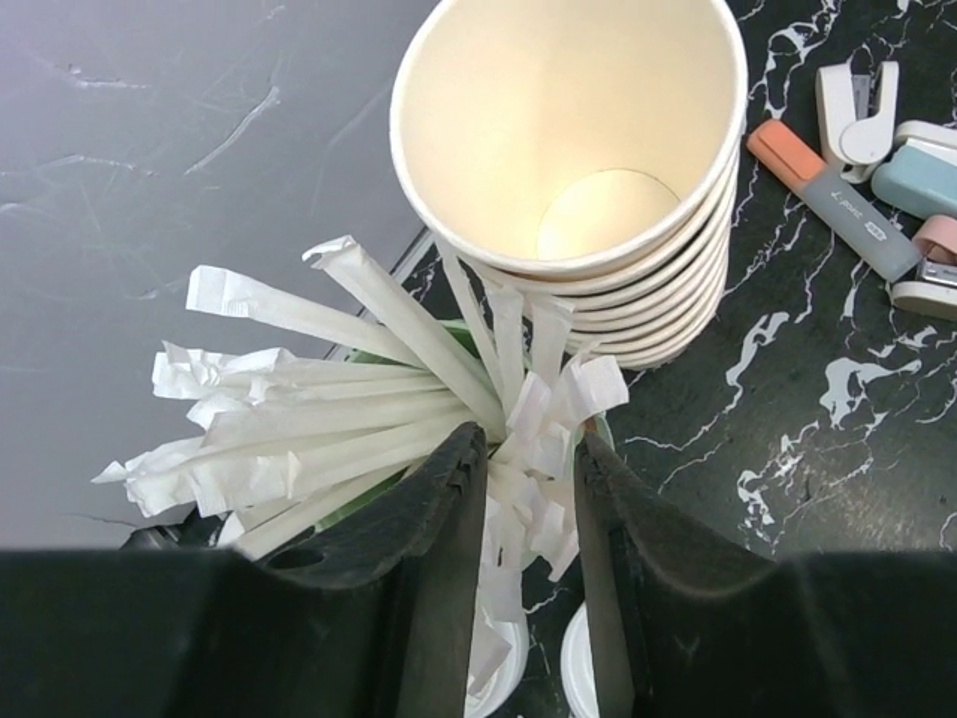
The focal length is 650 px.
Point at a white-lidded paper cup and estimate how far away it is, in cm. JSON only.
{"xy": [568, 103], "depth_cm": 21.4}
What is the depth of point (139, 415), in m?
0.374
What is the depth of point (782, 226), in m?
0.379
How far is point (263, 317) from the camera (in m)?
0.199
